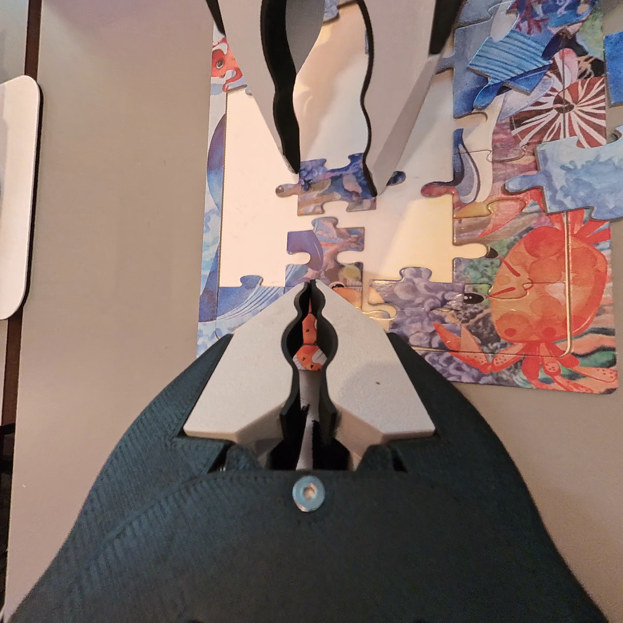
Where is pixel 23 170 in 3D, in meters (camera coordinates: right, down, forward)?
(-0.257, -0.126, 0.233)

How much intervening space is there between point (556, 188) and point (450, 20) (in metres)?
0.09

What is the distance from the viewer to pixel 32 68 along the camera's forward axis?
0.805ft

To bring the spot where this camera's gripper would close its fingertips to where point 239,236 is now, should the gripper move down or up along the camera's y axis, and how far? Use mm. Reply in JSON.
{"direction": "up", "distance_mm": 34}

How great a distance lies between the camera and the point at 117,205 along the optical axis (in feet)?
0.67

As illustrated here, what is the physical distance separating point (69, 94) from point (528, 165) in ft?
1.15

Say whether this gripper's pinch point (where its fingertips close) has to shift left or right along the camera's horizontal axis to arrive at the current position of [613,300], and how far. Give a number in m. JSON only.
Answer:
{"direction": "right", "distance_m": 0.132}

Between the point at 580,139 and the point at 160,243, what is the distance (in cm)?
24.7

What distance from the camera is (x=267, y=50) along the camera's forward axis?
0.337 feet

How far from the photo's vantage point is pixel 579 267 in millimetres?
119

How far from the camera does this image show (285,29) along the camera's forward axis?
10.6 cm

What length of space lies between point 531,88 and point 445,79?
41 millimetres

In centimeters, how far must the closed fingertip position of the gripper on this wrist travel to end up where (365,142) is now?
8.8

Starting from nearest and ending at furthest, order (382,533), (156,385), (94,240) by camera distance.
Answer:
(382,533) < (156,385) < (94,240)

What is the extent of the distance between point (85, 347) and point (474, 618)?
0.26 m

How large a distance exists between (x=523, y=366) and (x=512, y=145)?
10.8cm

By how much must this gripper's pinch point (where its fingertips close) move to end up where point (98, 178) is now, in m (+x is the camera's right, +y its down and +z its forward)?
(-0.172, -0.092, 0.059)

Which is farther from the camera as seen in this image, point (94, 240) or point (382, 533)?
point (94, 240)

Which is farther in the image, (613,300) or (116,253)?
(116,253)

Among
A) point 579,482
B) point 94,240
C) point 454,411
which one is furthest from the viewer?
point 94,240

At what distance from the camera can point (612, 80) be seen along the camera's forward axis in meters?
0.12

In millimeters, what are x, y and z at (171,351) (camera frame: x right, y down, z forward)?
(-97, 28, 181)

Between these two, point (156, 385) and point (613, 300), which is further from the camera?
point (156, 385)

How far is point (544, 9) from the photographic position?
0.13 meters

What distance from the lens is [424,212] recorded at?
0.458 ft

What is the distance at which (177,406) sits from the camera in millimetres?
70

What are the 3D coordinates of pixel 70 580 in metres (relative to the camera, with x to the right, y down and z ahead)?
(-0.039, 0.043, 0.042)
